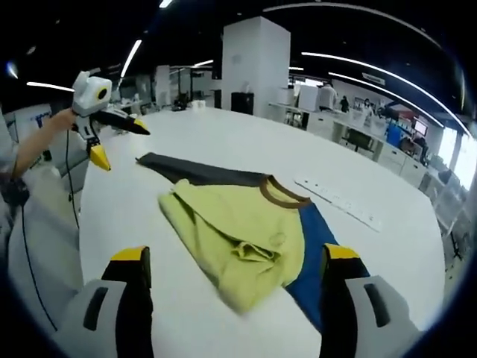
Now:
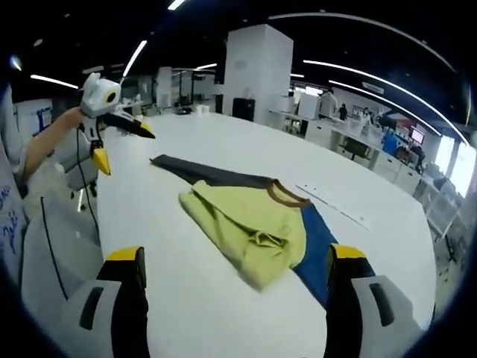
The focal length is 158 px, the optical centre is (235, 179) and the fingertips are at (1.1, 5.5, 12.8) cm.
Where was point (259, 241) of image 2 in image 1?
[244, 254]
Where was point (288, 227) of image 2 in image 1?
[282, 235]
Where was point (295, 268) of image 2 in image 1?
[288, 287]
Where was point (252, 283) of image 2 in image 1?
[232, 305]
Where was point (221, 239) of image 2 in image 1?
[199, 249]
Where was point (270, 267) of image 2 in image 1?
[256, 287]
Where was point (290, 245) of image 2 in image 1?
[283, 258]
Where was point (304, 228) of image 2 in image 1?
[302, 234]
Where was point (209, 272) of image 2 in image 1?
[182, 289]
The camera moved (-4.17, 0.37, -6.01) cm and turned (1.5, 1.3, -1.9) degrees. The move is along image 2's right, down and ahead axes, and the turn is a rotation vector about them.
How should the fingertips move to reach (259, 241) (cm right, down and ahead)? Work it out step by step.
In image 1: (244, 254)
Lens distortion: too large to triangulate
Depth ≈ 28.2 cm
Right of the camera ≈ 4.6 cm
Down from the camera ≈ 11.7 cm
Offset = (right, down, depth) - fingertips = (4.6, 11.7, 28.2) - (1.1, 5.5, 12.8) = (3.5, 6.2, 15.4) cm
Between the fingers? no
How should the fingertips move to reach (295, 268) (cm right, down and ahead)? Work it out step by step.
In image 1: (288, 287)
Lens distortion: too large to triangulate
Depth ≈ 24.7 cm
Right of the camera ≈ 11.2 cm
Down from the camera ≈ 16.7 cm
Offset = (right, down, depth) - fingertips = (11.2, 16.7, 24.7) - (1.1, 5.5, 12.8) = (10.1, 11.2, 11.9) cm
Between the fingers? no
